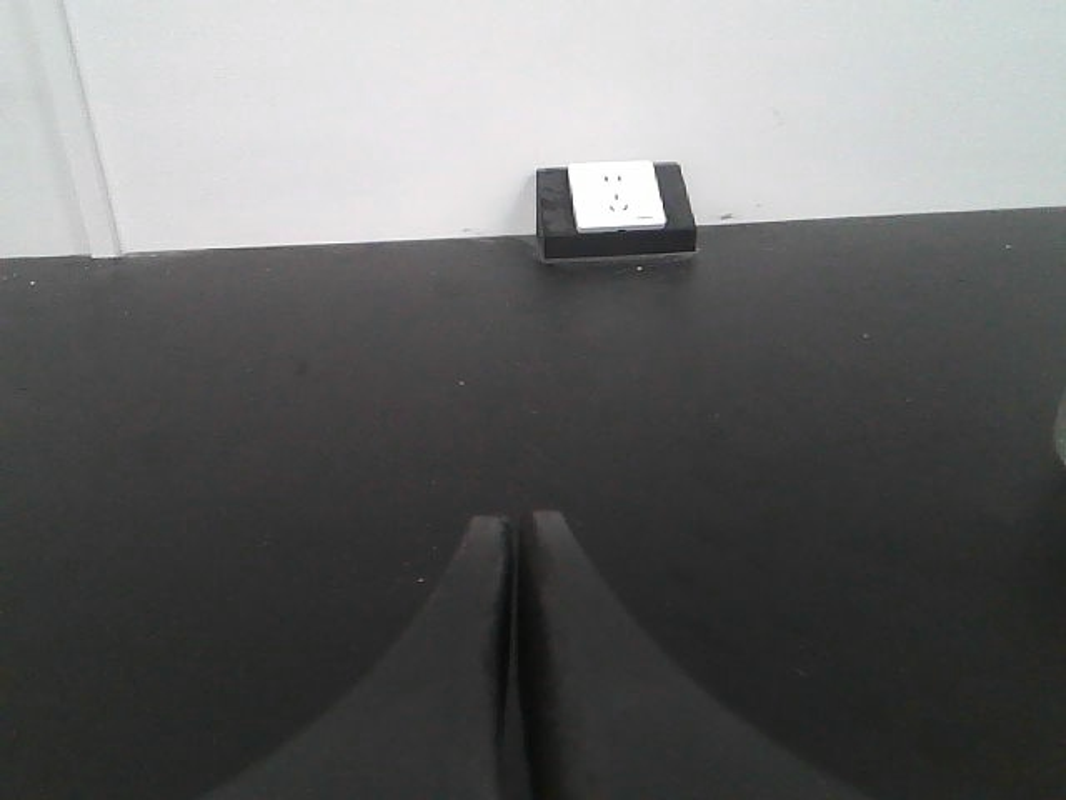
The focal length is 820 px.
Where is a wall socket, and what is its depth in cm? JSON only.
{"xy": [617, 195], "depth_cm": 81.0}
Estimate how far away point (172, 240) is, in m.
0.848
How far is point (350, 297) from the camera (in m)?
0.686
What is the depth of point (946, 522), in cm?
38.3
